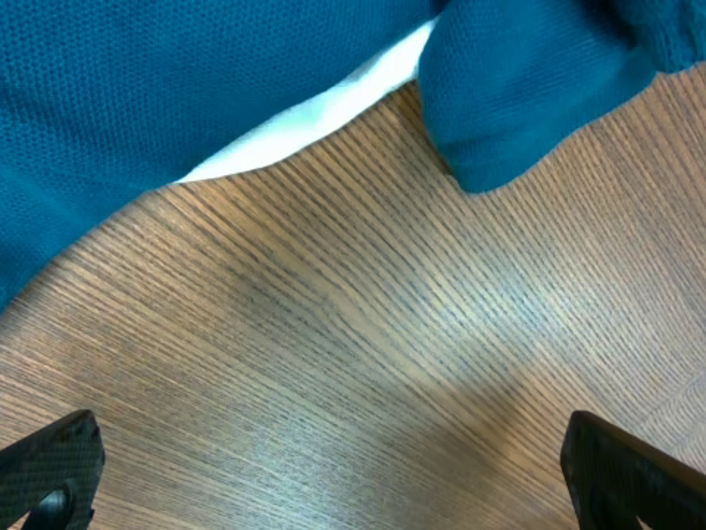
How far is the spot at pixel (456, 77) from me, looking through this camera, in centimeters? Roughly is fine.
9 cm

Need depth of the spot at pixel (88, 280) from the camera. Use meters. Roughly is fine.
0.12 m

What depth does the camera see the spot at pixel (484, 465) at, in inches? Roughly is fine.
8 in

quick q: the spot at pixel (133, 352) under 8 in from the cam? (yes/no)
yes

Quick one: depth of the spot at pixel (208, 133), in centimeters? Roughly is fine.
10 cm

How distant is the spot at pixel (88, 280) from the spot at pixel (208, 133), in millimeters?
56 mm

